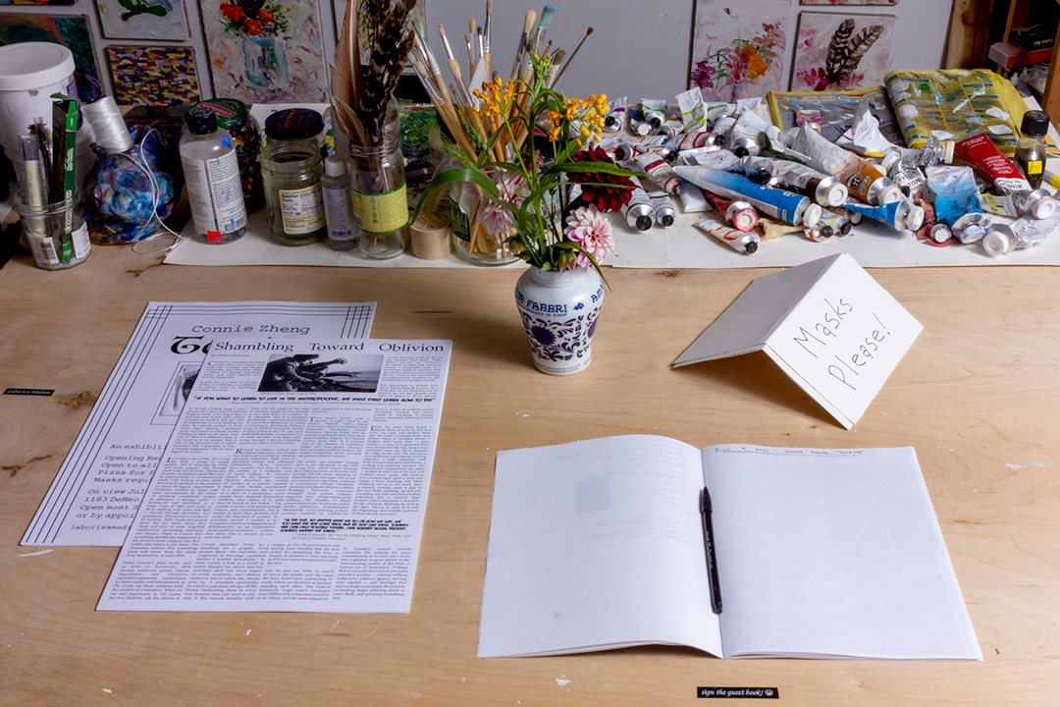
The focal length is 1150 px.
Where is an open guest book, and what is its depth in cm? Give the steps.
Position in the image: (767, 546)
Edge pixels: (491, 542), (953, 571)
Apparent size = √((953 − 491)² + (571 − 542)²) = 463 px
Physical size ≈ 30.5 cm
Depth = focal length × physical size ÷ apparent size = 1150 × 30.5 ÷ 463 = 75.8 cm
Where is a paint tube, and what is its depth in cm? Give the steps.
Position in the image: (753, 194)
Edge pixels: (674, 167), (820, 217)
Apparent size = √((820 − 674)² + (217 − 167)²) = 154 px
Physical size ≈ 14.0 cm
Depth = focal length × physical size ÷ apparent size = 1150 × 14.0 ÷ 154 = 104.5 cm
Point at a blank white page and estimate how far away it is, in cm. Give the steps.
Position in the image: (832, 556)
Edge pixels: (705, 481), (980, 653)
Apparent size = √((980 − 705)² + (653 − 481)²) = 324 px
Physical size ≈ 21.4 cm
Depth = focal length × physical size ÷ apparent size = 1150 × 21.4 ÷ 324 = 76.0 cm
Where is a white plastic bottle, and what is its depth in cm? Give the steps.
Position in the image: (212, 178)
Edge pixels: (197, 106), (225, 242)
Apparent size = √((225 − 197)² + (242 − 106)²) = 139 px
Physical size ≈ 12.2 cm
Depth = focal length × physical size ÷ apparent size = 1150 × 12.2 ÷ 139 = 100.9 cm
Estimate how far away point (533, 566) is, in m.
0.762
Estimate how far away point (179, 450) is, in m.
0.846
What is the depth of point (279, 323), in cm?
96.2
